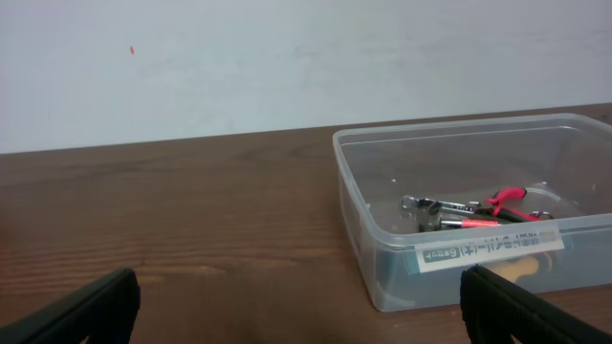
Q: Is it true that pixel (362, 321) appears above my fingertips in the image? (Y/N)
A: N
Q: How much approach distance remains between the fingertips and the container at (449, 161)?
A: about 290mm
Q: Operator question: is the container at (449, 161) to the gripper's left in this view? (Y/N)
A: N
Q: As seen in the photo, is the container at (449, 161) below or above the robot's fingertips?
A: above
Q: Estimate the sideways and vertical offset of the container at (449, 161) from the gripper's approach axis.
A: 181mm right, 90mm down
